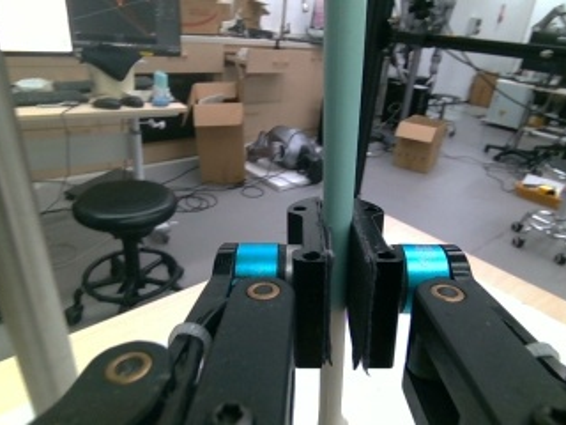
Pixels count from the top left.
<question>distance camera the surface at (137, 133)
A rough figure will do. Say it as you would aloud.</question>
<answer>One hundred ninety centimetres.</answer>
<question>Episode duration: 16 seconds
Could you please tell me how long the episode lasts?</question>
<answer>The episode lasts 16 seconds.</answer>
<question>Between the surface at (174, 149) and the surface at (198, 323), which is nearer the lens?</question>
<answer>The surface at (198, 323).</answer>
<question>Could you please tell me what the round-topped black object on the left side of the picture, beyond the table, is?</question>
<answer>It is a black stool with a round seat.</answer>
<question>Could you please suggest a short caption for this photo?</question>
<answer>Robot gripper holding a pale green rod</answer>
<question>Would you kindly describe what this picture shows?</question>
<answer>A black robot gripper with blue accents holds an upright pale green rod over a table, with a stool, cardboard boxes and cables in the lab-like room behind it.</answer>
<question>Between the surface at (137, 133) and the point at (344, 107), how far is it? A rough figure will do. Say it as you would aloud.</question>
<answer>Two hundred centimetres.</answer>
